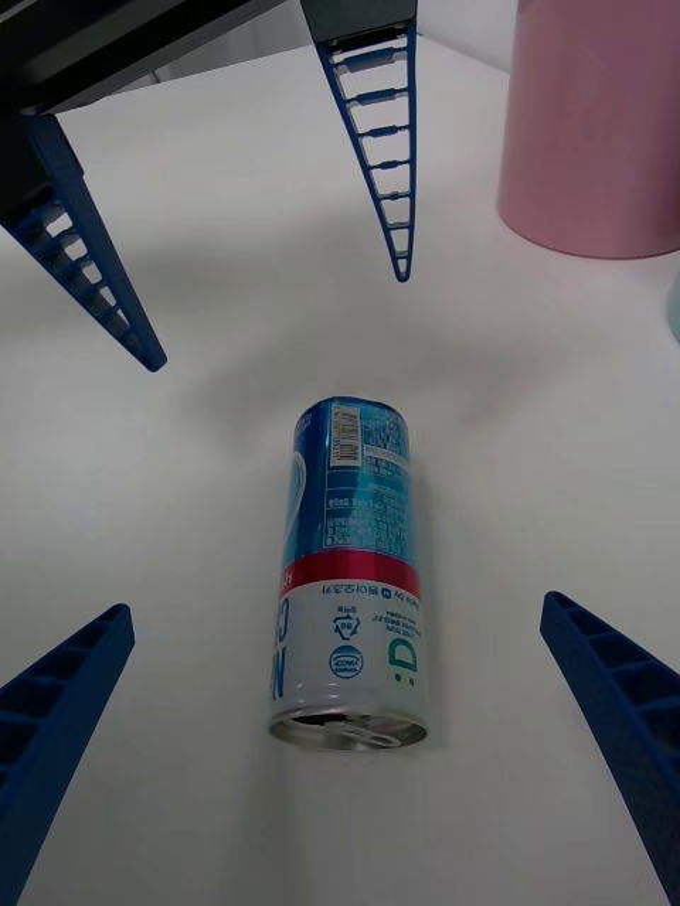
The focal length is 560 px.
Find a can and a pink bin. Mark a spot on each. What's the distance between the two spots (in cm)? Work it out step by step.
Can: pixel (347, 637), depth ≈ 17.4 cm
Pink bin: pixel (594, 123), depth ≈ 31.8 cm
Difference across the image ≈ 28.9 cm
Depth difference = 31.8 − 17.4 = 14.4 cm
Straight-line distance = √(difference across the image² + depth difference²) = √(28.9² + 14.4²) = 32.3 cm
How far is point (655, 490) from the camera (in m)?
0.254
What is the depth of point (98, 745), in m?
0.207
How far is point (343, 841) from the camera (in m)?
0.181
